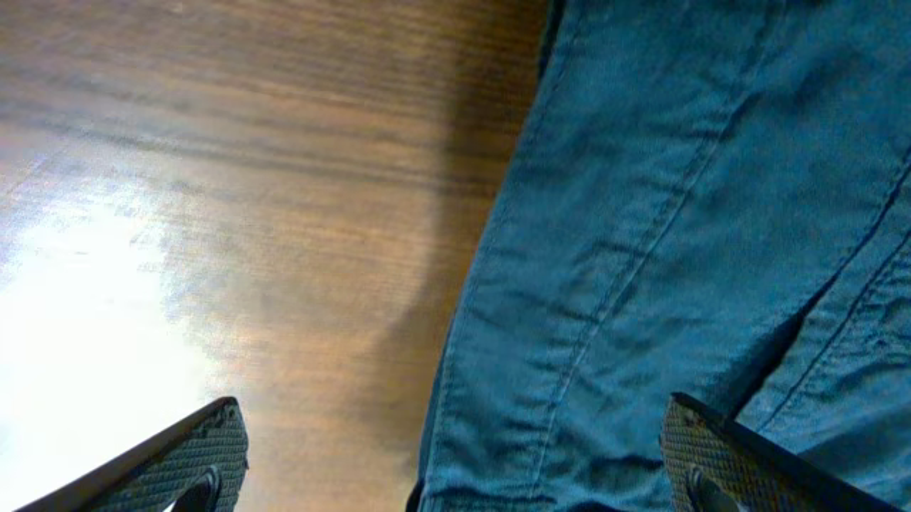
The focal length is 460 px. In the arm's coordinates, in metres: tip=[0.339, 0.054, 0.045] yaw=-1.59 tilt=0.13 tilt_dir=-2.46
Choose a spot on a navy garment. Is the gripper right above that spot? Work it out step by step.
Navy garment: pixel (691, 269)
Spot straight below the gripper: (439, 268)
Error right in the image ≈ 0.066 m
Error up in the image ≈ 0.012 m
Image right, in the arm's axes = (cos(yaw), sin(yaw)) = (cos(-1.59), sin(-1.59)) = (-0.019, -1.000)
Image up, in the arm's axes = (-sin(yaw), cos(yaw)) = (1.000, -0.019)
Move = error right · image right + error up · image up = 0.066 · (-0.019, -1.000) + 0.012 · (1.000, -0.019) = (0.011, -0.066) m
New position = tip + move = (0.339, 0.054) + (0.011, -0.066) = (0.350, -0.012) m
Distance to move = √(0.011² + (-0.066)²) = 0.067 m
Lined up (within 0.02 m)? 0.067 ≥ 0.02, so no
